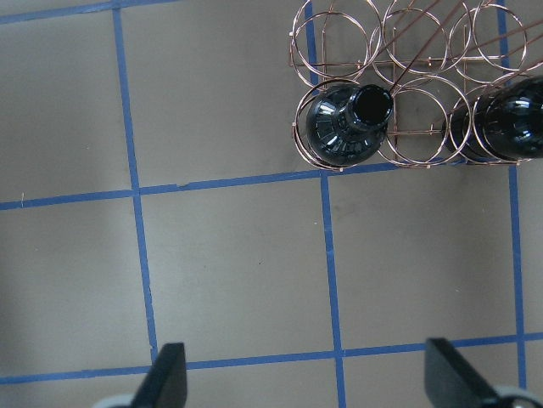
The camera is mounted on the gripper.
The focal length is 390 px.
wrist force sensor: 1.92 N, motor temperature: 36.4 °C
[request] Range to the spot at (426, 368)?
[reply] 14.4 centimetres
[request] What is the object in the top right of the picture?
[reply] It is a copper-coloured wire rack with dark bottles in it.
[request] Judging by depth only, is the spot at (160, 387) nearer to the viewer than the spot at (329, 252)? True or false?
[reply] true
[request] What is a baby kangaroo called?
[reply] A joey.
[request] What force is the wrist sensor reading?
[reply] The wrist force sensor reads 1.92 N.
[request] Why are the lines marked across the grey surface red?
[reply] They're blue, not red.
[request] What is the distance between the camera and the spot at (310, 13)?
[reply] 48.6 centimetres
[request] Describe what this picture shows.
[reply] A copper-coloured wire rack holding dark bottles sits on a grey surface marked with a grid of blue lines, with black gripper fingers at the bottom edge.
